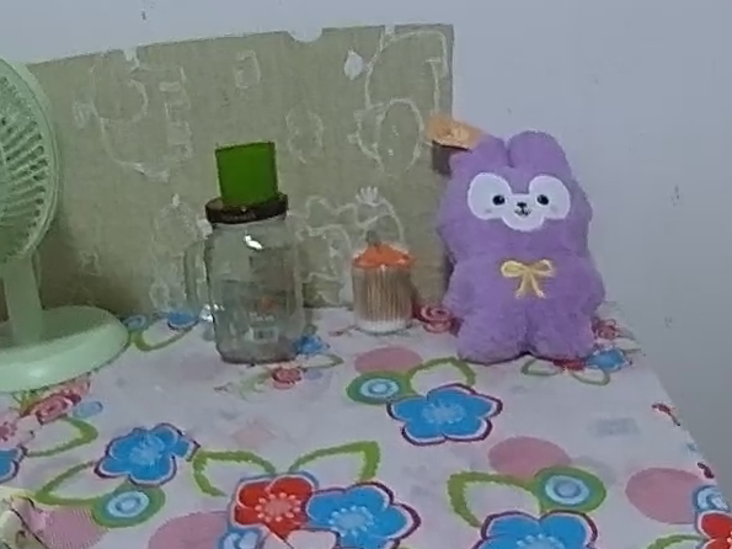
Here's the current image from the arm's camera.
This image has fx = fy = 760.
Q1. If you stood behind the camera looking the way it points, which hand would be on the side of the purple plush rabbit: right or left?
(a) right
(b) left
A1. (a)

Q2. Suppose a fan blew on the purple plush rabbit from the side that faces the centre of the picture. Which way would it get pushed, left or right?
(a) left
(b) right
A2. (b)

